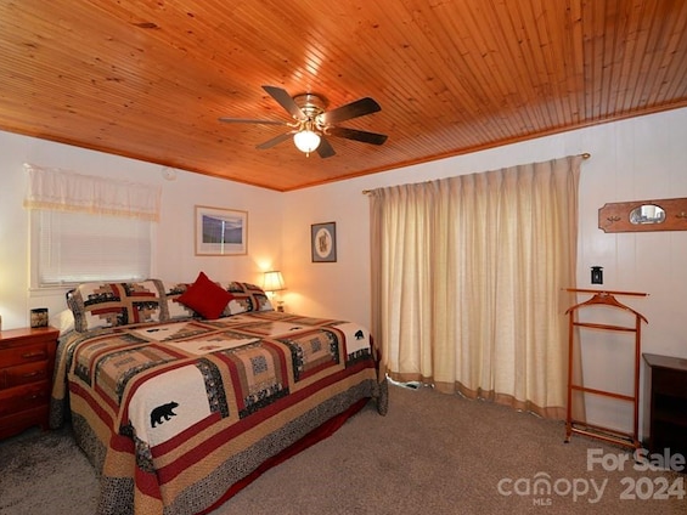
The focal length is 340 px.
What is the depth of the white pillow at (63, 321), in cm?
285.7
